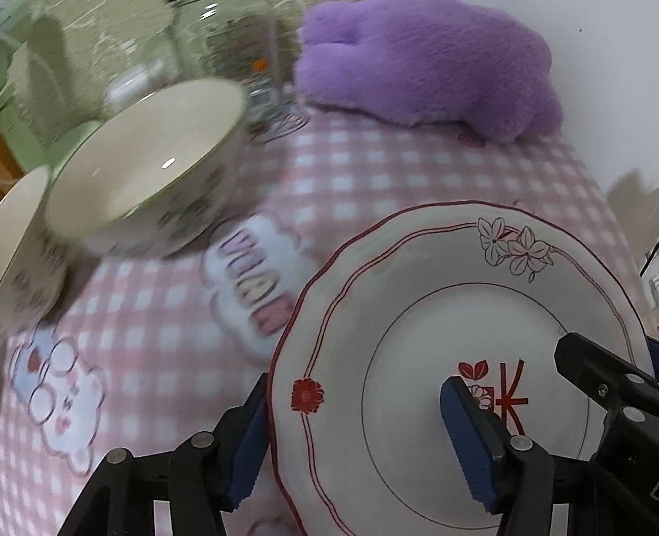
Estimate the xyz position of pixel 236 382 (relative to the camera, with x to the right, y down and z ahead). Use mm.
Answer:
(-44, 51, 132)

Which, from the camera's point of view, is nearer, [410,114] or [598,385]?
[598,385]

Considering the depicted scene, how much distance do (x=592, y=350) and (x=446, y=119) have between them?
0.20 metres

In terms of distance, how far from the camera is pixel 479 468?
6.3 cm

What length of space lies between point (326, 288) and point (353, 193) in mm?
91

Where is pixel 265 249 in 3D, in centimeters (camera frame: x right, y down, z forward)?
(-3.5, -1.0, 16.9)

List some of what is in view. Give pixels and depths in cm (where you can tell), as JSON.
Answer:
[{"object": "large bowl", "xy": [149, 167], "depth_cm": 17.1}, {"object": "scalloped plate", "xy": [464, 350], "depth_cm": 12.2}, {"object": "glass jar", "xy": [227, 34]}]

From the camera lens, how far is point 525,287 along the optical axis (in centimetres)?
12.6

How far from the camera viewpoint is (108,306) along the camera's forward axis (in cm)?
15.8

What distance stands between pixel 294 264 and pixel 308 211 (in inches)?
1.46

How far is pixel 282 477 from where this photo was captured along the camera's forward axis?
0.276 ft

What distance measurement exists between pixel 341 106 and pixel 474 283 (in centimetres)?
17.5

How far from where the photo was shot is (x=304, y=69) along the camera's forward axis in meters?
0.21

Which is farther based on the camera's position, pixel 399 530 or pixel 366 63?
pixel 366 63

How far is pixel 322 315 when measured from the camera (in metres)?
0.11

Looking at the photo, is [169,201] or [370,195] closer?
[169,201]

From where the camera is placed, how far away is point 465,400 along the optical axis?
0.287 feet

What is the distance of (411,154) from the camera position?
20.4 cm
